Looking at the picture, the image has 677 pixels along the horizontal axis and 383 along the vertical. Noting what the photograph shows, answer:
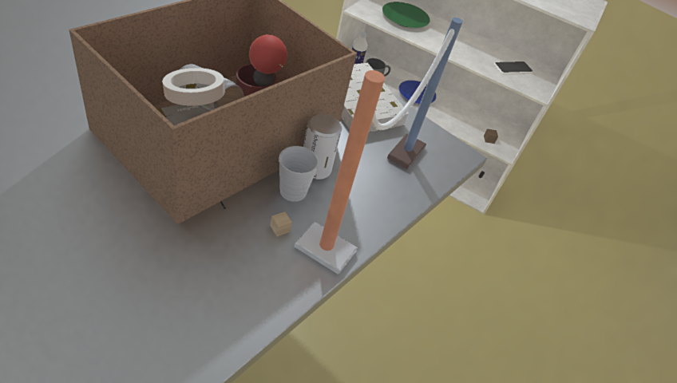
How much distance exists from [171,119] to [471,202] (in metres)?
1.654

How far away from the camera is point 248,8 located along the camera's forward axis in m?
1.134

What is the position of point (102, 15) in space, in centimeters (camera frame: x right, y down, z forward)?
(-58.7, -43.8, 130.5)

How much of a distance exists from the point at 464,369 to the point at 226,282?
1.247 metres

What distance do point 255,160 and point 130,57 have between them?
0.310 meters

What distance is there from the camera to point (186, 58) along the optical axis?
109.5 centimetres

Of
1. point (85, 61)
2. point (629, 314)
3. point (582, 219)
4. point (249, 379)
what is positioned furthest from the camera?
point (582, 219)

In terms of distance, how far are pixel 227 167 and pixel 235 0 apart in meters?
0.397

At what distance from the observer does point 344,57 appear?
0.977m

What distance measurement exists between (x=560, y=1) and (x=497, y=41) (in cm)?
37.9

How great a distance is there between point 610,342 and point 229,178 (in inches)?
69.13

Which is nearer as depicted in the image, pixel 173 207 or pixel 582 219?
pixel 173 207

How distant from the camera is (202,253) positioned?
88.9cm

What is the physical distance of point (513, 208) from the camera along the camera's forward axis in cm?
243.6

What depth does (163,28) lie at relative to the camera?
100.6 centimetres

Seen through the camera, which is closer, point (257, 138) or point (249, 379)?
point (257, 138)

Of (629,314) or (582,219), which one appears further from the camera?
(582,219)

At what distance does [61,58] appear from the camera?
1164 mm

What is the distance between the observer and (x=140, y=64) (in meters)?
1.019

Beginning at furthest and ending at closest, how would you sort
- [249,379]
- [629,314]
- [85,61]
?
[629,314], [249,379], [85,61]

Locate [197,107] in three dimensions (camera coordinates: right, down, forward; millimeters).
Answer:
(-294, -176, 1093)

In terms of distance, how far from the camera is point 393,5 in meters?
2.195

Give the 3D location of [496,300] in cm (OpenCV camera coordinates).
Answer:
(62.2, 42.8, 206.0)
